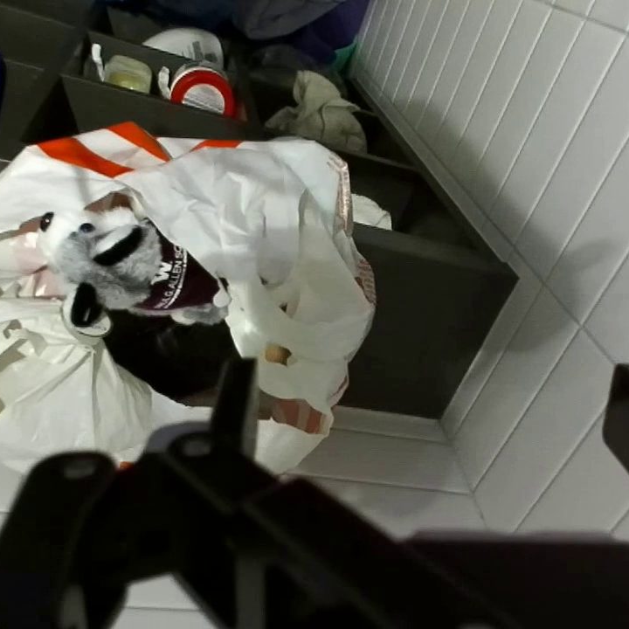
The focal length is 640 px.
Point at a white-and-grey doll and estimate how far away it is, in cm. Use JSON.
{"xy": [134, 273], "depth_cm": 40.2}
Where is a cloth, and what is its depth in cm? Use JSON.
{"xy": [321, 120], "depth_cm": 113.4}
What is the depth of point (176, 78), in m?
1.027
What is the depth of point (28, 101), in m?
0.715
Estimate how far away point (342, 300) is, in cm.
41.5
